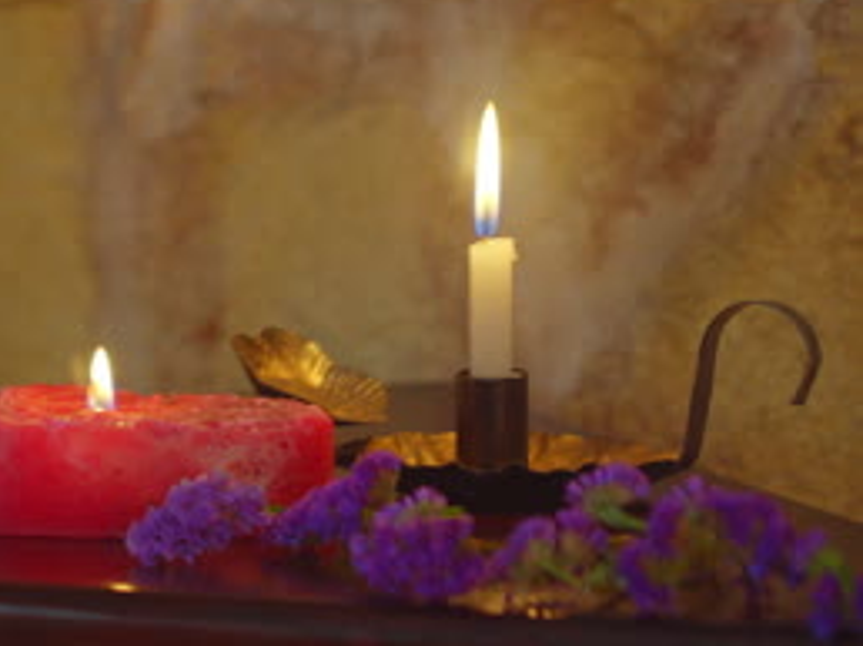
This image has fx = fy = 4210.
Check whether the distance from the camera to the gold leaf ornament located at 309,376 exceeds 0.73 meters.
yes

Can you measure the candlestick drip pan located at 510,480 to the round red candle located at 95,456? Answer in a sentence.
A string stretched from the candlestick drip pan located at 510,480 to the round red candle located at 95,456 would measure 0.15 meters.

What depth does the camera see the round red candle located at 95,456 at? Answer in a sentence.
The distance from the camera to the round red candle located at 95,456 is 1.42 meters.

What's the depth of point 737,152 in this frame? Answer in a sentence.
The estimated depth of point 737,152 from the camera is 1.75 meters.

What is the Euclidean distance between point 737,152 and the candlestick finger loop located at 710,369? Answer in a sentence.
The segment joining point 737,152 and the candlestick finger loop located at 710,369 has a length of 0.28 meters.

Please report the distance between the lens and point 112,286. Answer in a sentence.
The distance between the lens and point 112,286 is 1.88 meters.

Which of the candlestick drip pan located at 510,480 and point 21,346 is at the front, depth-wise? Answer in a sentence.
The candlestick drip pan located at 510,480 and point 21,346 differ in depth, and the closer of them is the candlestick drip pan located at 510,480.

